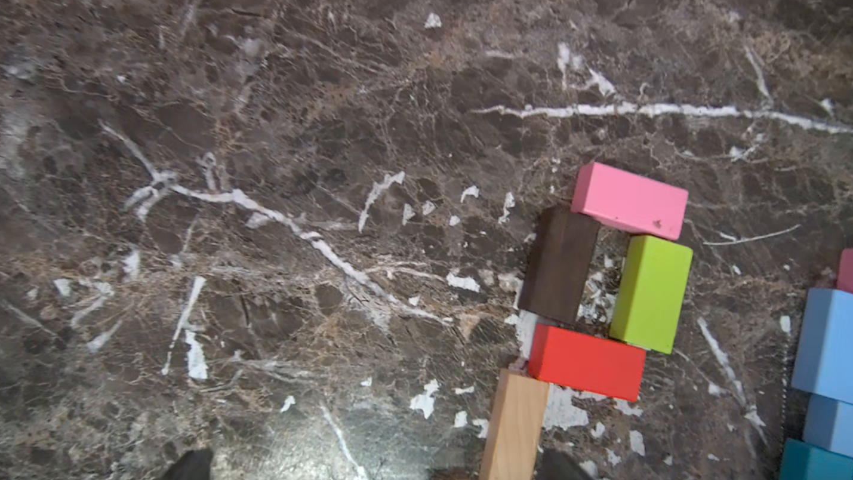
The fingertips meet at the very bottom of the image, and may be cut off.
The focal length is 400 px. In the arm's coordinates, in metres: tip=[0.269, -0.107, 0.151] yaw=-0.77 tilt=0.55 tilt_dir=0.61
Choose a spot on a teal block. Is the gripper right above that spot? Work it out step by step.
Teal block: pixel (815, 477)
Where the gripper would land: (347, 355)
Error right in the picture ≈ 0.275 m
Error up in the picture ≈ -0.069 m
Picture right, in the arm's axes = (cos(yaw), sin(yaw)) = (cos(-0.77), sin(-0.77)) = (0.718, -0.696)
Picture up, in the arm's axes = (-sin(yaw), cos(yaw)) = (0.696, 0.718)
Move = error right × picture right + error up × picture up = 0.275 × (0.718, -0.696) + (-0.069) × (0.696, 0.718) = (0.149, -0.241) m
New position = tip + move = (0.269, -0.107) + (0.149, -0.241) = (0.418, -0.348) m
Distance to move = √(0.149² + (-0.241)²) = 0.283 m
Lined up (within 0.02 m)? 0.283 ≥ 0.02, so no
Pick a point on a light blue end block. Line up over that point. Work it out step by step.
Light blue end block: pixel (839, 316)
Where the gripper would land: (347, 355)
Error right in the picture ≈ 0.295 m
Error up in the picture ≈ 0.020 m
Picture right, in the arm's axes = (cos(yaw), sin(yaw)) = (cos(-0.77), sin(-0.77)) = (0.718, -0.696)
Picture up, in the arm's axes = (-sin(yaw), cos(yaw)) = (0.696, 0.718)
Move = error right × picture right + error up × picture up = 0.295 × (0.718, -0.696) + 0.020 × (0.696, 0.718) = (0.226, -0.191) m
New position = tip + move = (0.269, -0.107) + (0.226, -0.191) = (0.495, -0.298) m
Distance to move = √(0.226² + (-0.191)²) = 0.296 m
Lined up before moving (within 0.02 m)? 0.296 ≥ 0.02, so no
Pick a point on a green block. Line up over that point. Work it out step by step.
Green block: pixel (656, 271)
Where the gripper would land: (347, 355)
Error right in the picture ≈ 0.181 m
Error up in the picture ≈ 0.046 m
Picture right, in the arm's axes = (cos(yaw), sin(yaw)) = (cos(-0.77), sin(-0.77)) = (0.718, -0.696)
Picture up, in the arm's axes = (-sin(yaw), cos(yaw)) = (0.696, 0.718)
Move = error right × picture right + error up × picture up = 0.181 × (0.718, -0.696) + 0.046 × (0.696, 0.718) = (0.162, -0.093) m
New position = tip + move = (0.269, -0.107) + (0.162, -0.093) = (0.431, -0.200) m
Distance to move = √(0.162² + (-0.093)²) = 0.187 m
Lined up before moving (within 0.02 m)? 0.187 ≥ 0.02, so no
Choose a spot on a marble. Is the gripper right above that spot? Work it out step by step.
Marble: pixel (206, 132)
Where the gripper would land: (347, 355)
Error right in the picture ≈ -0.083 m
Error up in the picture ≈ 0.123 m
Picture right, in the arm's axes = (cos(yaw), sin(yaw)) = (cos(-0.77), sin(-0.77)) = (0.718, -0.696)
Picture up, in the arm's axes = (-sin(yaw), cos(yaw)) = (0.696, 0.718)
Move = error right × picture right + error up × picture up = -0.083 × (0.718, -0.696) + 0.123 × (0.696, 0.718) = (0.026, 0.146) m
New position = tip + move = (0.269, -0.107) + (0.026, 0.146) = (0.295, 0.039) m
Distance to move = √(0.026² + 0.146²) = 0.148 m
Lined up (within 0.02 m)? 0.148 ≥ 0.02, so no
